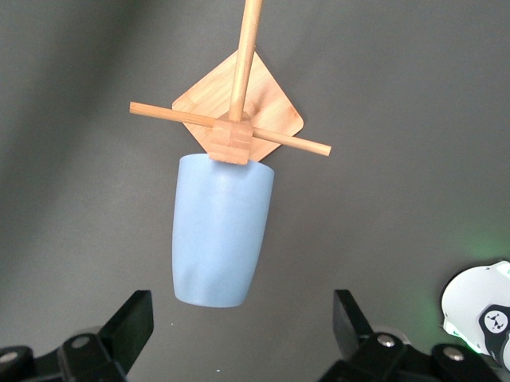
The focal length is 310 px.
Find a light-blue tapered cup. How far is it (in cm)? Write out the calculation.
Pixel: (221, 198)
Opposite edges: (174, 225), (262, 238)
Size in the image = √((262 - 174)² + (238 - 225)²) = 89 px
Actual size ≈ 6.9 cm
Depth = focal length · actual size / size in the image = 310 · 6.9 / 89 = 24.0 cm
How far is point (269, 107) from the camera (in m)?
0.509
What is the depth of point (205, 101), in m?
0.506
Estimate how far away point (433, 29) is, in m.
0.492
